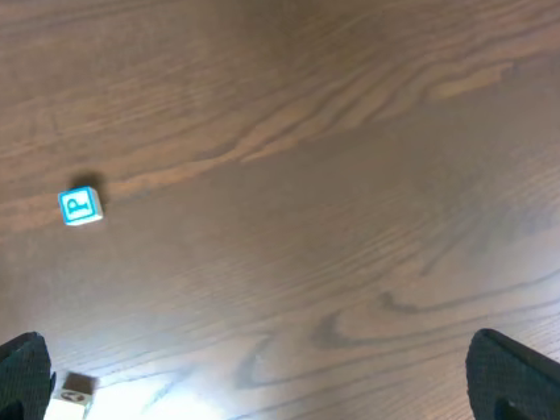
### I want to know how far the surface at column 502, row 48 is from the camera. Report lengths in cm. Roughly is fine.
Roughly 52 centimeters from the viewpoint.

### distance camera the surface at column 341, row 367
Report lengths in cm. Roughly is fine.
Around 45 centimeters.

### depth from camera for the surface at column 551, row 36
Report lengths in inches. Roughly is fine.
Maybe 21 inches.

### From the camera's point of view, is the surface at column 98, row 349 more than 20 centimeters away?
Yes

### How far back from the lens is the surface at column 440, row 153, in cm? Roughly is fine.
The camera is 49 centimeters from the surface at column 440, row 153.

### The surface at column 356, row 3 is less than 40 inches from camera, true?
Yes

